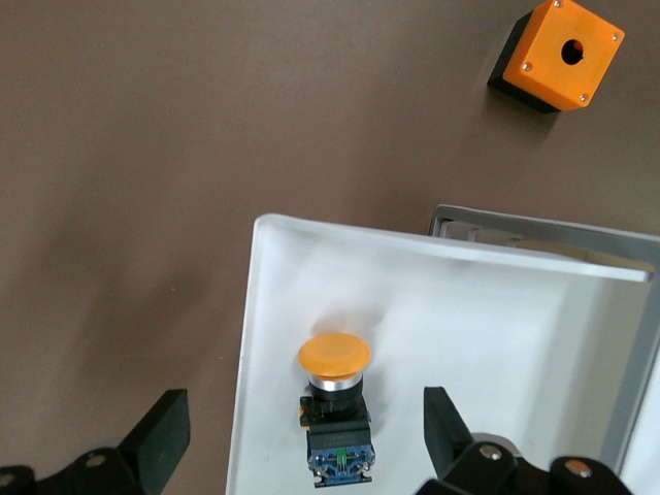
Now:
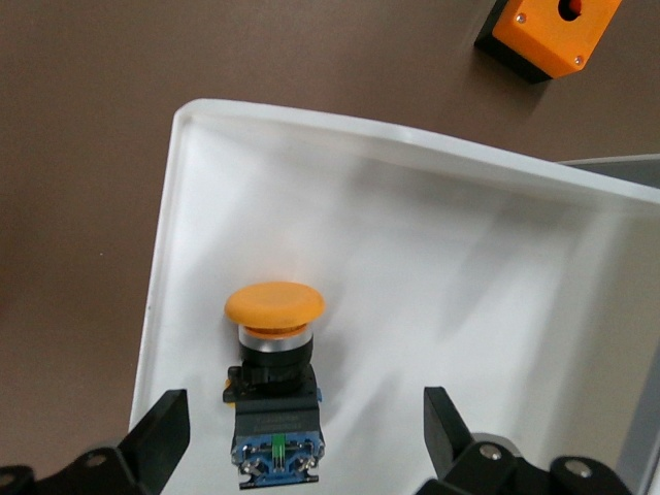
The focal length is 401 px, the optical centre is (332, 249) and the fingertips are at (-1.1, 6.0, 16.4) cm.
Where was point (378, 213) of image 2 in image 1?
[408, 277]
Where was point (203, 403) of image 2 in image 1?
[282, 424]
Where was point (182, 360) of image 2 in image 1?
[266, 394]
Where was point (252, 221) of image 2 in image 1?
[312, 289]
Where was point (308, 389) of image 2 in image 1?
[361, 414]
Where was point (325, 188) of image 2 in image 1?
[366, 262]
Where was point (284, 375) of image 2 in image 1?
[344, 406]
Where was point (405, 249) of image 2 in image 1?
[430, 301]
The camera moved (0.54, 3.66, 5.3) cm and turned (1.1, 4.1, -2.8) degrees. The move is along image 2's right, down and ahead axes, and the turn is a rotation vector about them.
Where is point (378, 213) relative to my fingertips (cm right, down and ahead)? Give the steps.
Same point in image 1: (408, 277)
Lens distortion: small
Corrected for the turn = (408, 277) rotated by (-1.1, -4.1, 2.8) degrees = (377, 287)
Disparity in y = 287 - 213 = 74 px
Pixels from centre = 287 - 249 = 38 px
Depth = (focal length * move down - pixels from centre * move ahead) / disparity = (401 * 3.66 - 38 * 5.3) / 74 = (1467.66 - 201.4) / 74 = 1266.26 / 74 = 17.1 cm
Right of the camera = (x - centre x) * depth / focal length = (378 - 332) * 17.1 / 401 = 2.0 cm
Down from the camera = (y - centre y) * depth / focal length = (213 - 249) * 17.1 / 401 = -1.5 cm
Offset = (right, down, depth) - fingertips = (2.0, -1.5, 17.1) - (-1.1, 6.0, 16.4) = (3.1, -7.5, 0.7) cm
Is that point where the fingertips would close? no
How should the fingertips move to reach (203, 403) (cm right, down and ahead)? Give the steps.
Same point in image 1: (282, 424)
Lens distortion: small
Corrected for the turn = (282, 424) rotated by (-1.1, -4.1, 2.8) degrees = (243, 432)
Disparity in x = 243 - 203 = 40 px
Pixels from centre = 243 - 332 = -89 px
Depth = (focal length * move right - pixels from centre * move ahead) / disparity = (401 * 0.54 - (-89) * 5.3) / 40 = (216.54 - (-471.7)) / 40 = 688.24 / 40 = 17.2 cm
Right of the camera = (x - centre x) * depth / focal length = (203 - 332) * 17.2 / 401 = -5.5 cm
Down from the camera = (y - centre y) * depth / focal length = (403 - 249) * 17.2 / 401 = 6.6 cm
Offset = (right, down, depth) - fingertips = (-5.5, 6.6, 17.2) - (-1.1, 6.0, 16.4) = (-4.4, 0.6, 0.8) cm
Is that point where the fingertips would close? maybe
